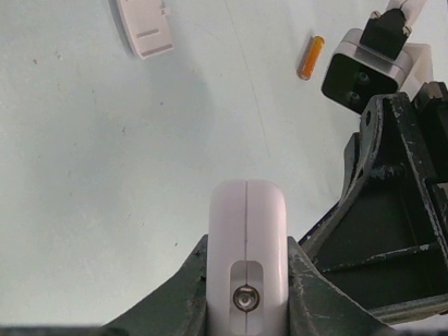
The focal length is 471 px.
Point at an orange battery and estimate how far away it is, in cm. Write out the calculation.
Position in the image: (312, 57)
Edges: (301, 79), (318, 36)
Size in pixels = sqrt((318 - 301)**2 + (79 - 36)**2) = 46 px
Actual size ~ 4.4 cm
Distance from the camera = focal length * actual size / size in pixels = 471 * 4.4 / 46 = 45.1 cm
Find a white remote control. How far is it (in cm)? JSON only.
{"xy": [247, 304], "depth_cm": 9.1}
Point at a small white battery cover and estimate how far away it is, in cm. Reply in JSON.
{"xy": [143, 15], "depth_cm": 30.2}
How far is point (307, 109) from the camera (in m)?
0.447
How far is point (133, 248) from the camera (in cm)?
31.7
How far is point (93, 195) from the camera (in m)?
0.291
